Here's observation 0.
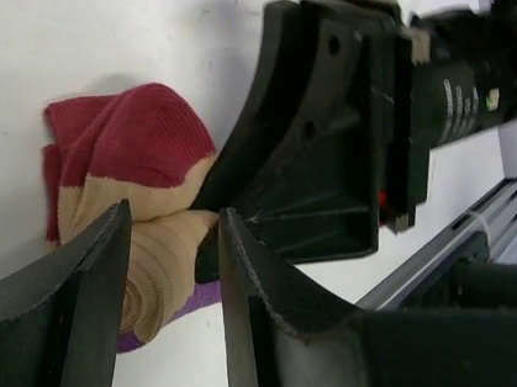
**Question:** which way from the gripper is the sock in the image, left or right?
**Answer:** Left

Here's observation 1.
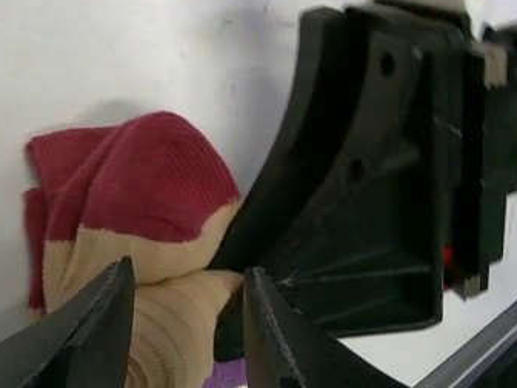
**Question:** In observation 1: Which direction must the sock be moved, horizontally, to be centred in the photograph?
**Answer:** Right

